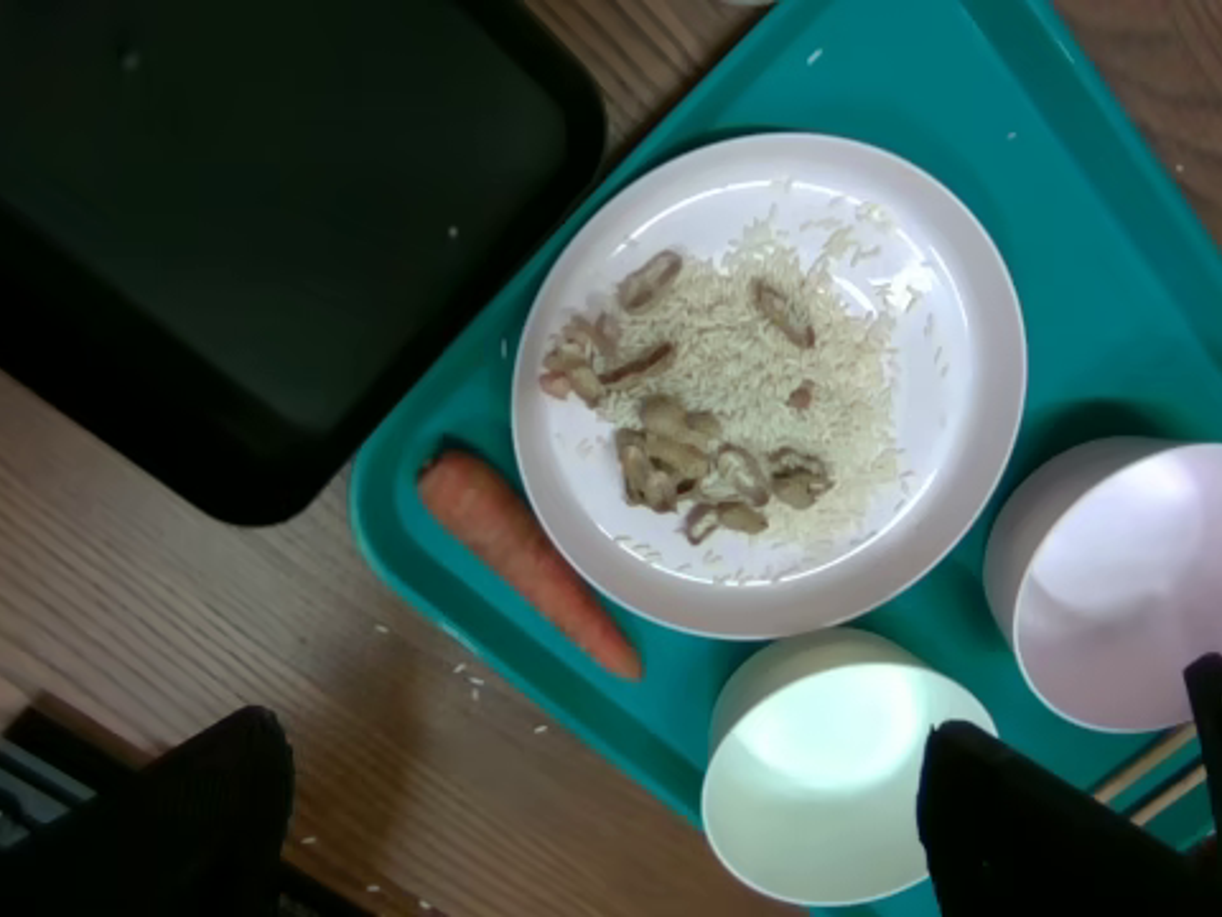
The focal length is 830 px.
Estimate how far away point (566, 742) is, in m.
0.362
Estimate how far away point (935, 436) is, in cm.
32.1
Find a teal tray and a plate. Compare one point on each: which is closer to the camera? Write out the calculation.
Teal tray: at (953, 80), depth ≈ 28.3 cm
Plate: at (739, 587), depth ≈ 33.4 cm
Depths: 28.3 < 33.4
Closer: teal tray
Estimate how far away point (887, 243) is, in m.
0.295
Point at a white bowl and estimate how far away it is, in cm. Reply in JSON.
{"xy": [1157, 536], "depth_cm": 34.2}
